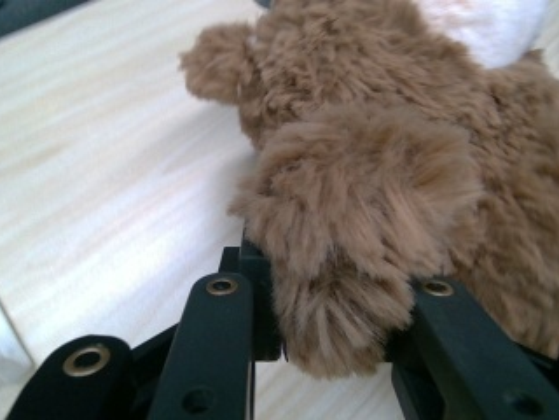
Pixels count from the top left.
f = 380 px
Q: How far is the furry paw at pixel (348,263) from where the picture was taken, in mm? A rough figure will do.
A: 81 millimeters or so.
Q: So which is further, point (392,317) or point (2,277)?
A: Point (2,277).
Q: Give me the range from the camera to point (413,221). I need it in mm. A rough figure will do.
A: Depth: 85 millimeters.
